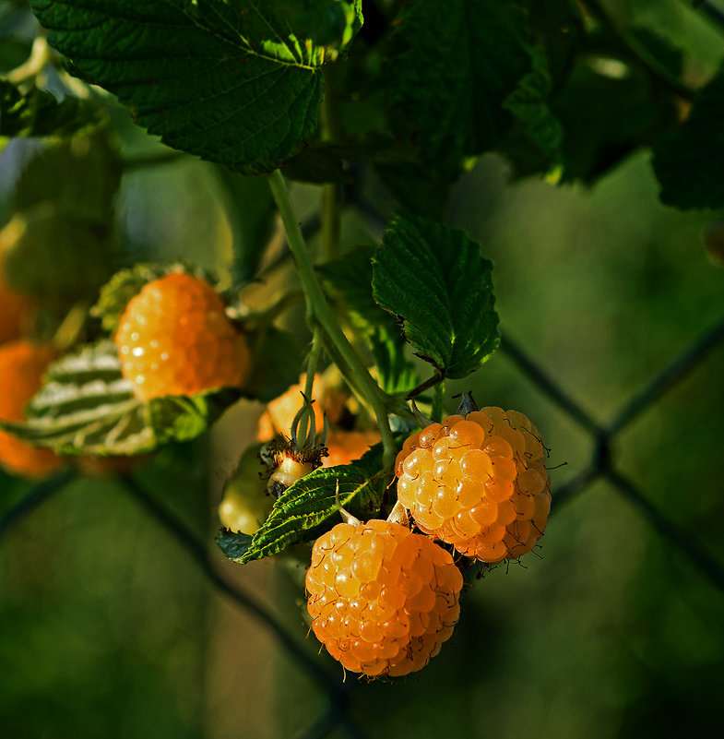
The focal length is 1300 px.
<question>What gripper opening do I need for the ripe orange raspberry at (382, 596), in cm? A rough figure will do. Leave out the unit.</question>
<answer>2</answer>
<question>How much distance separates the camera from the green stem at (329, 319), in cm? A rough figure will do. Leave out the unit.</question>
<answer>18</answer>
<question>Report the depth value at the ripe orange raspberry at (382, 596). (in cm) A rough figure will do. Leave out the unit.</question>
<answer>15</answer>
